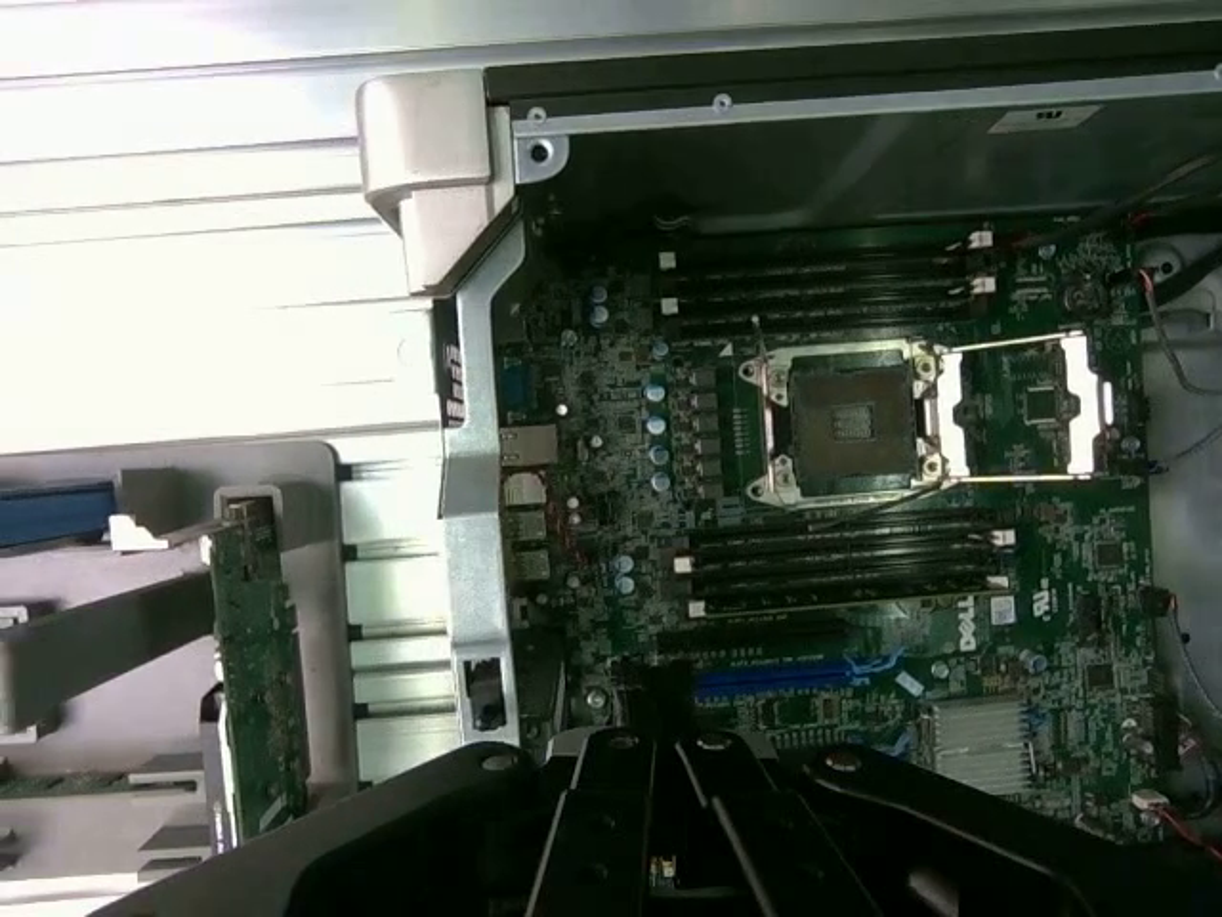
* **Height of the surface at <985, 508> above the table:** 2 cm
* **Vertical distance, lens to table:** 37 cm
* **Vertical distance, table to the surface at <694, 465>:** 2 cm
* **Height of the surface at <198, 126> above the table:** 0 cm
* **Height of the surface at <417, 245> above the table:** 16 cm
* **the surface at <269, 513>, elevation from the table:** 4 cm
